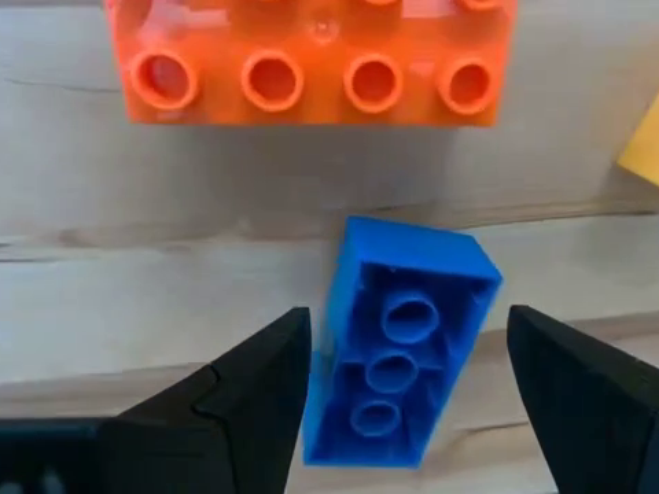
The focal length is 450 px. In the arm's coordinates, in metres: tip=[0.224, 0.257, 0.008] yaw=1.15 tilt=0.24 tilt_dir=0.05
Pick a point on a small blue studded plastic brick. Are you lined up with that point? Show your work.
Small blue studded plastic brick: pixel (398, 345)
Where the gripper would land: (414, 323)
Offset right in the picture ~ -0.005 m
Offset up in the picture ~ 0.001 m
Picture right, in the arm's axes = (cos(yaw), sin(yaw)) = (cos(1.15), sin(1.15)) = (0.408, 0.913)
Picture up, in the arm's axes = (-sin(yaw), cos(yaw)) = (-0.913, 0.408)
Move = offset right * picture right + offset up * picture up = -0.005 * (0.408, 0.913) + 0.001 * (-0.913, 0.408) = (-0.003, -0.004) m
Goal = tip + move = (0.224, 0.257) + (-0.003, -0.004) = (0.221, 0.253) m
Distance to move = sqrt((-0.003)**2 + (-0.004)**2) = 0.005 m
Lined up (within 0.02 m)? 0.005 < 0.02, so yes
